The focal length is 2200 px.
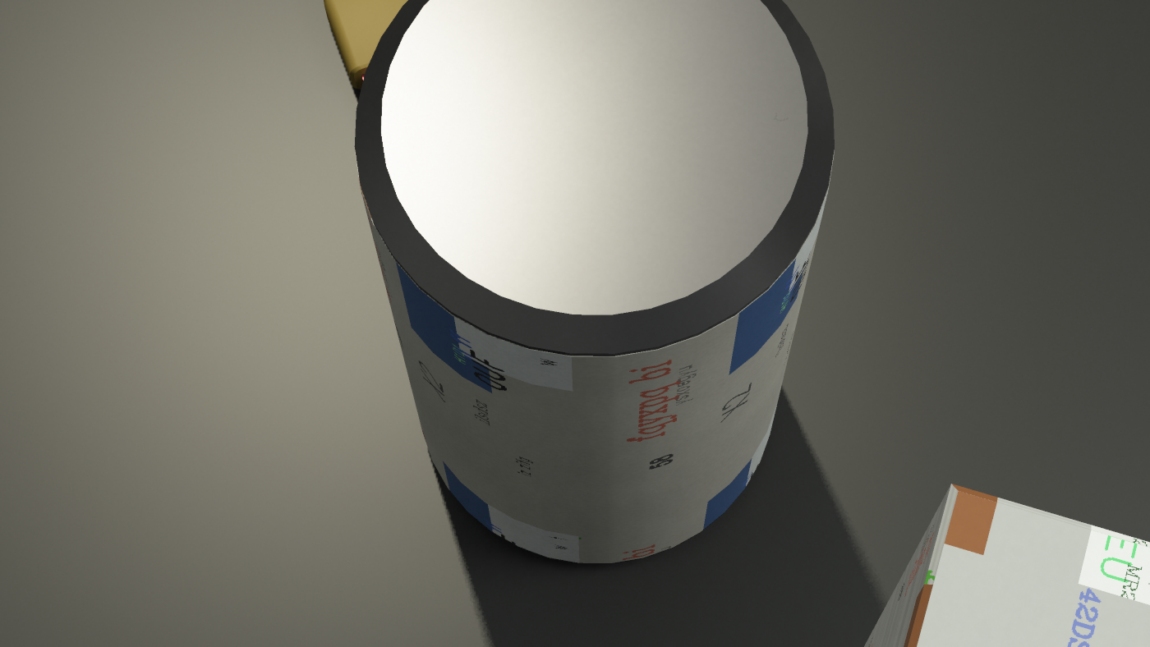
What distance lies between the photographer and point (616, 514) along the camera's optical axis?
366 mm

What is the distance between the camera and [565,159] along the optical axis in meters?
0.30

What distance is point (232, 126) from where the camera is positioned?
17.06 inches

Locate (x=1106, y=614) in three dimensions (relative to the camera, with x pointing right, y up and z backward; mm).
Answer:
(53, -29, -218)

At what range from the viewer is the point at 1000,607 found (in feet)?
0.71

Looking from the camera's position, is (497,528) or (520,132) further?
(497,528)

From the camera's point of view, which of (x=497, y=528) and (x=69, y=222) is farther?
(x=69, y=222)

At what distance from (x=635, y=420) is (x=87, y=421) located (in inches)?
5.39

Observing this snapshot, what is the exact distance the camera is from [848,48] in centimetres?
43.8

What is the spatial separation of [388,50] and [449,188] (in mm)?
23

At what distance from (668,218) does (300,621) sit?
140 mm

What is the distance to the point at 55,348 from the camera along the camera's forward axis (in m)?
0.42

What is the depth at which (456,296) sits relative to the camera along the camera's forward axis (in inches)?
11.50

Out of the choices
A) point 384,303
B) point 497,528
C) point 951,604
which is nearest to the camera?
point 951,604

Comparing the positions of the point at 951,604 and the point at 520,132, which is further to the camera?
the point at 520,132

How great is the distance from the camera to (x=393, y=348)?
16.42 inches

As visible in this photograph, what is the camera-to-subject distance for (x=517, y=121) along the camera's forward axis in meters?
0.30

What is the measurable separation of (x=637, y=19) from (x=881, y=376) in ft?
0.43

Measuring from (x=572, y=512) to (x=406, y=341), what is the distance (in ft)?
0.16

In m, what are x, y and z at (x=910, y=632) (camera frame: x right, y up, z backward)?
(0.033, -0.031, -0.219)

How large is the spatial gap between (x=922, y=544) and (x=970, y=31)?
21.9 centimetres

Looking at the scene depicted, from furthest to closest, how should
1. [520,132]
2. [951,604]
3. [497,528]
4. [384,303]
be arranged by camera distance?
[384,303]
[497,528]
[520,132]
[951,604]

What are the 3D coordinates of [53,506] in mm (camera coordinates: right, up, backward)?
(-96, -34, -407)
